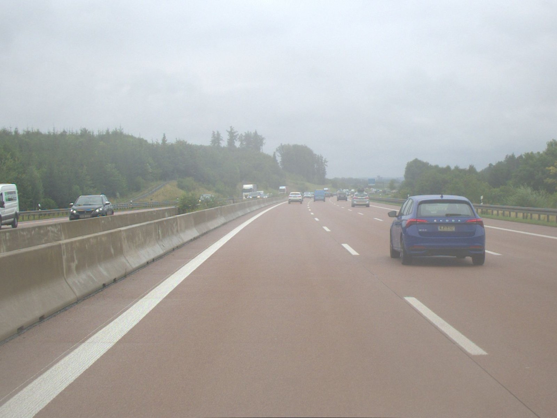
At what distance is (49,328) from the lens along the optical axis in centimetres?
1335

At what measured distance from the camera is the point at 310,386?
9.47 m

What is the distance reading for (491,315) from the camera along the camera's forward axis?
1504 cm

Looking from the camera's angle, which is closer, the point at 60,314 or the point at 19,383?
the point at 19,383

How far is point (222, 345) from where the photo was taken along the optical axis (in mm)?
12059

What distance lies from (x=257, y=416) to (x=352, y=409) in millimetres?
711

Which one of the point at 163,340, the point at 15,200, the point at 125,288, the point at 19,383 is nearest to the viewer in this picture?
the point at 19,383

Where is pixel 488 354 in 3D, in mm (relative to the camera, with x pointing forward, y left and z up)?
(11390, -2010, -1384)

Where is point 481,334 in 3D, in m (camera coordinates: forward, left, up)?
(13.02, -2.22, -1.36)

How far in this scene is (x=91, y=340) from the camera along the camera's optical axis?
12435 mm

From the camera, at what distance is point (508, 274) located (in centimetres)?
2261

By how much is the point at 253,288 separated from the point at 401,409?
10.6 meters

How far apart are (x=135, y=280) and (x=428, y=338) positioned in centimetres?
903

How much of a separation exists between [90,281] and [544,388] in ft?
29.8

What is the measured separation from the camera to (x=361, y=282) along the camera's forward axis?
20189mm

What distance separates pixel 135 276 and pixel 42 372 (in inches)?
424

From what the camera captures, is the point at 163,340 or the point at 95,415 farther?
the point at 163,340

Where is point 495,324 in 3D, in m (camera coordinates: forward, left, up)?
(13.98, -2.54, -1.35)

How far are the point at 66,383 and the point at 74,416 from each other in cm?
132

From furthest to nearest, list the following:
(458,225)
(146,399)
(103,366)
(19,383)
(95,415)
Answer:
1. (458,225)
2. (103,366)
3. (19,383)
4. (146,399)
5. (95,415)

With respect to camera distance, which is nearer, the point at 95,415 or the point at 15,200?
the point at 95,415

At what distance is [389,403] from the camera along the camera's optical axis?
881 centimetres

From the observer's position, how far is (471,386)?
31.3 feet
